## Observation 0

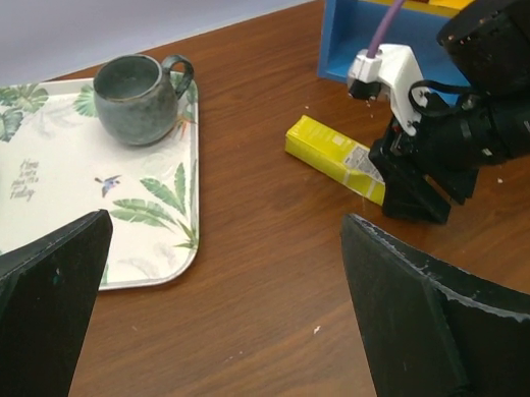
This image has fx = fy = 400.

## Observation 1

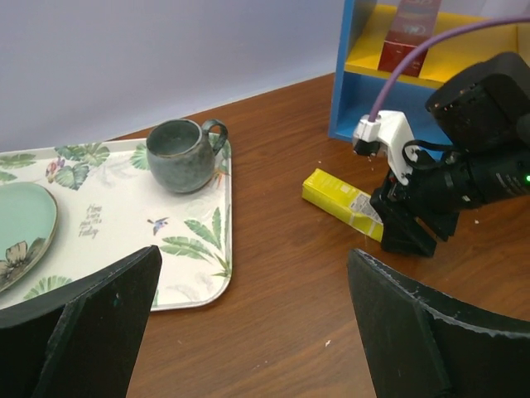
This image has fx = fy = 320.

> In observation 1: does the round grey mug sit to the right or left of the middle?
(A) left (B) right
(A) left
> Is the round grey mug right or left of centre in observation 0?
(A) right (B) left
(B) left
